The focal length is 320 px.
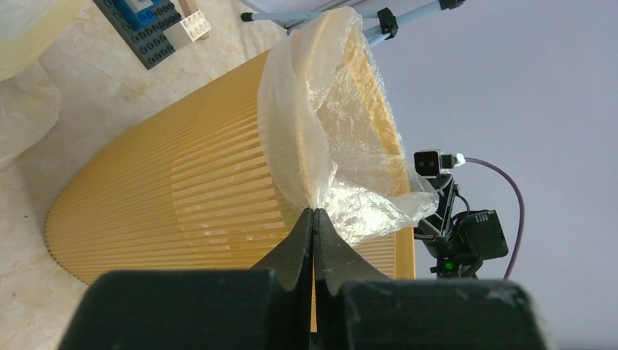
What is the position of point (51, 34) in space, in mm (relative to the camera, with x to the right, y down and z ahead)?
(-176, -94, 209)

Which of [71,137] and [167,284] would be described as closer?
[167,284]

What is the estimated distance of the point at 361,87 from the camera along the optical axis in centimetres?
33.0

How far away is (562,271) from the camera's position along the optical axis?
2.502 ft

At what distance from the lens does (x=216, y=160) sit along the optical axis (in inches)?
7.57

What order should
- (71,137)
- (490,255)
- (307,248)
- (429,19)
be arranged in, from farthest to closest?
(429,19) > (490,255) > (71,137) > (307,248)

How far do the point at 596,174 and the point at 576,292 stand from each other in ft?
0.96

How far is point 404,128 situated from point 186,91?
57.9 centimetres

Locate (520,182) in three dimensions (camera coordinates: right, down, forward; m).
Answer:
(0.510, 0.019, 0.771)

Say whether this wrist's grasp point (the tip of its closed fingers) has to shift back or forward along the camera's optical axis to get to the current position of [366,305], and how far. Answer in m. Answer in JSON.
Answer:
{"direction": "back", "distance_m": 0.118}

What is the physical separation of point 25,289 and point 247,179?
26.2 centimetres

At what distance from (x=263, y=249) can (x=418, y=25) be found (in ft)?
2.72

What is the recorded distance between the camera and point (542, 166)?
74.8 centimetres

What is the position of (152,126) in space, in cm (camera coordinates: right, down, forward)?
(-13.3, -4.0, 25.8)

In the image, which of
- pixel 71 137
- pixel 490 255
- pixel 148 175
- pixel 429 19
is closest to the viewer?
pixel 148 175

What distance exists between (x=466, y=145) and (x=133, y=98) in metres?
0.75

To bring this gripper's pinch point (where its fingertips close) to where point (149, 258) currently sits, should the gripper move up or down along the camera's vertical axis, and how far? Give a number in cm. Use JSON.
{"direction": "down", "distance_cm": 4.3}

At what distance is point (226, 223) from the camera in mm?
190

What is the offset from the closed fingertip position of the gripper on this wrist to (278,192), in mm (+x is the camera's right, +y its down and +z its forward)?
(-19, -10, 20)

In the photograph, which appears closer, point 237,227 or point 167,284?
point 167,284

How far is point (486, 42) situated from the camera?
2.499 ft

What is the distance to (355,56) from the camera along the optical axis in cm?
29.9

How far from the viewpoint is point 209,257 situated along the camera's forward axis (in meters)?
0.20

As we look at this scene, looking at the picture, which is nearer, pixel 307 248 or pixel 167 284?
pixel 167 284

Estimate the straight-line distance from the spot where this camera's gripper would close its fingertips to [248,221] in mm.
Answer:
52

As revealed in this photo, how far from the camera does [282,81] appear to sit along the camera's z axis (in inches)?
7.07

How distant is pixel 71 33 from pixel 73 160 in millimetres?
154
